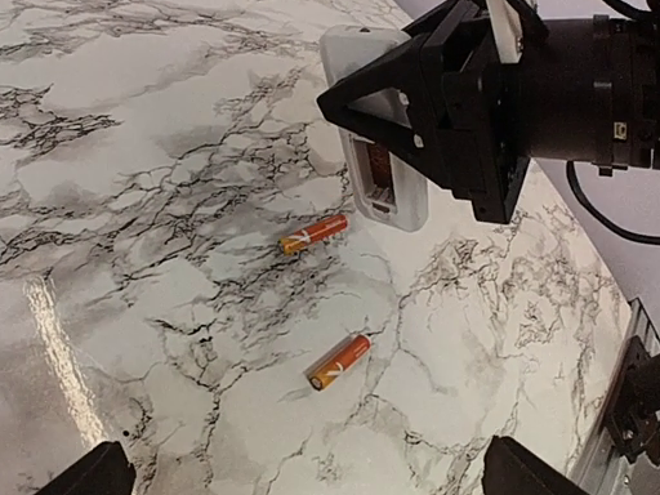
is it lined up with the orange-red cylindrical battery @ (x=335, y=223) within 0.04 m or not
1: Yes
2: No
1
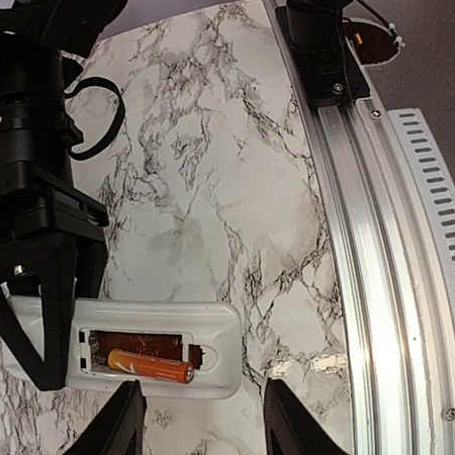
is it lined up with the orange-red battery @ (x=156, y=368) within 0.02 m or not
1: No
2: Yes
1
